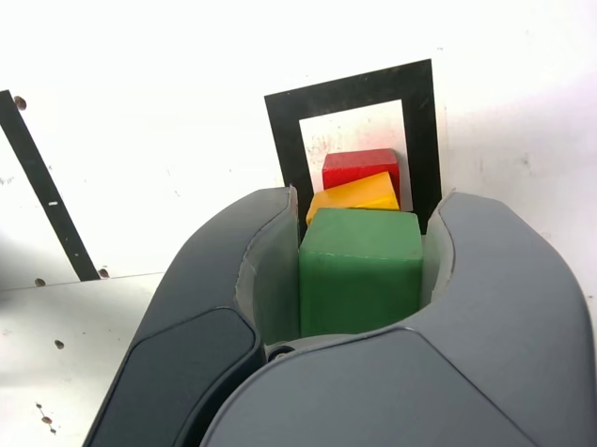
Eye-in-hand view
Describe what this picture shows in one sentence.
A grey gripper has a green block between its fingers, with a yellow-orange block and a red block beyond it inside a black outline on a white surface.
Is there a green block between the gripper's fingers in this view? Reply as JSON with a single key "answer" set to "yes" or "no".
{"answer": "yes"}
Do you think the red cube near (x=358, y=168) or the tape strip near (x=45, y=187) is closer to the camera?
The red cube, by the look of it.
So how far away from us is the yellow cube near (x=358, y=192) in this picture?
17.6 centimeters or so.
